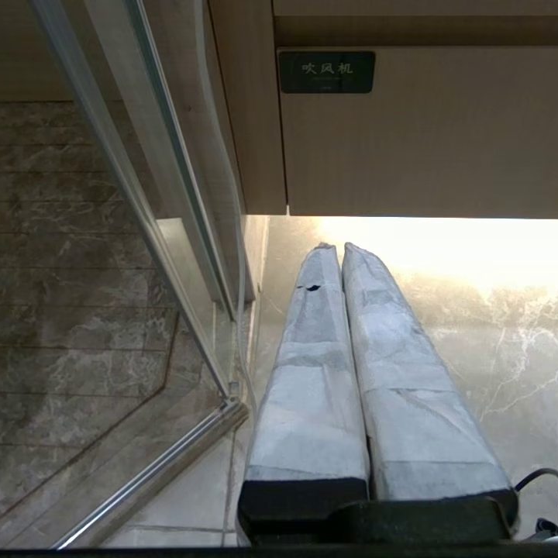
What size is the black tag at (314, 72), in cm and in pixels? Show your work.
Physical span ≈ 10.1 cm
Edges: (279, 72), (373, 72)
Span in pixels = 373 - 279 = 94 px
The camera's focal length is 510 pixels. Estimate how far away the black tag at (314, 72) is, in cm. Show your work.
Distance = focal length * physical span / span in pixels = 510 * 10.1 / 94 = 54.8 cm
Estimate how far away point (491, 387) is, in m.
0.827
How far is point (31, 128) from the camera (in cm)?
116.6
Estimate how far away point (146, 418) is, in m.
0.771
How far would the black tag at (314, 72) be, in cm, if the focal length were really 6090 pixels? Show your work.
Distance = focal length * physical span / span in pixels = 6090 * 10.1 / 94 = 654.4 cm
